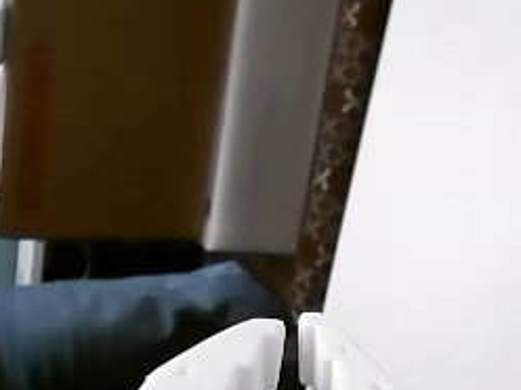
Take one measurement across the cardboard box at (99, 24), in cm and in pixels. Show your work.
Real span ~ 25.5 cm
Endpoints: (10, 18), (230, 35)
Span in the image = sqrt((230 - 10)**2 + (35 - 18)**2) = 221 px
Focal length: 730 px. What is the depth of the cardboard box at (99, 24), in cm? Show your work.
Distance = focal length * real span / span in the image = 730 * 25.5 / 221 = 84.2 cm
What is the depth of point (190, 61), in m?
0.889
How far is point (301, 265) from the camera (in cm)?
94.8
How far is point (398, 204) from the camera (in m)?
0.485
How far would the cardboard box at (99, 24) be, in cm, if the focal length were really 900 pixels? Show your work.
Distance = focal length * real span / span in the image = 900 * 25.5 / 221 = 103.8 cm
